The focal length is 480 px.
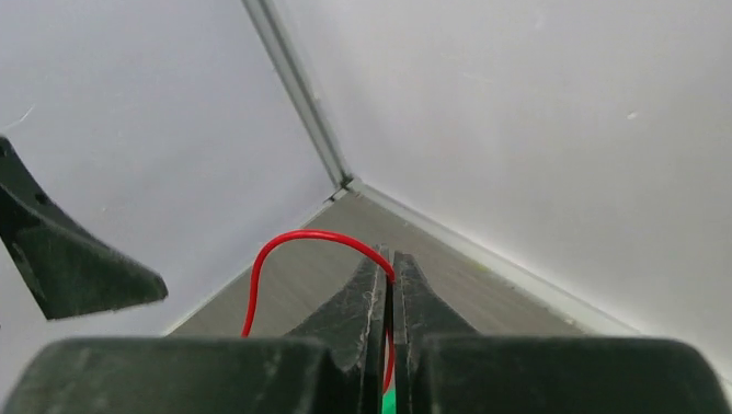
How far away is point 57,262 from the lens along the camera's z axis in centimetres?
24.7

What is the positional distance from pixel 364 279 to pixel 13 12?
1.877 ft

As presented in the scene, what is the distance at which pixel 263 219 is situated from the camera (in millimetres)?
764

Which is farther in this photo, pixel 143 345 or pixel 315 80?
pixel 315 80

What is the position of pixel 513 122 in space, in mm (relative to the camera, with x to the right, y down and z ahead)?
(127, -73, 398)

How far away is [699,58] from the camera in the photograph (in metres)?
0.245

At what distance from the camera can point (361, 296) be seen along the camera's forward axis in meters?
0.102

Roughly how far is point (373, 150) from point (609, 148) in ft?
1.214

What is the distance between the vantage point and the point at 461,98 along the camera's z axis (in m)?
0.433

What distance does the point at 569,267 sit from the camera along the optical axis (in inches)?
18.32

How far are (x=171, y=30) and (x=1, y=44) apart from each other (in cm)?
16.7

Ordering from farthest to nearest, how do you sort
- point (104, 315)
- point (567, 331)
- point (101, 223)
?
point (104, 315)
point (101, 223)
point (567, 331)

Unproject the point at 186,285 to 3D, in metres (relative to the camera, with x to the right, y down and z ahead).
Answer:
(-0.267, 0.117, 0.729)

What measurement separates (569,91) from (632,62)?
0.055m

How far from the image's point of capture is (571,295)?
483 mm

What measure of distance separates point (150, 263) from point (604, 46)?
0.628 meters

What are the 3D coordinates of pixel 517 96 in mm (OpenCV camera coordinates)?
(123, -89, 375)

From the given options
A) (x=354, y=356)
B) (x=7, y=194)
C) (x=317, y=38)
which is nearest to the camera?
(x=354, y=356)

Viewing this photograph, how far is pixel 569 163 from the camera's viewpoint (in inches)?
14.75

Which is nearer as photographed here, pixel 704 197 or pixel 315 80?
pixel 704 197

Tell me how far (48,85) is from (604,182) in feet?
1.896

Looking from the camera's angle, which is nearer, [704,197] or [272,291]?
[704,197]

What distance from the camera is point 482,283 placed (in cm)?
52.7
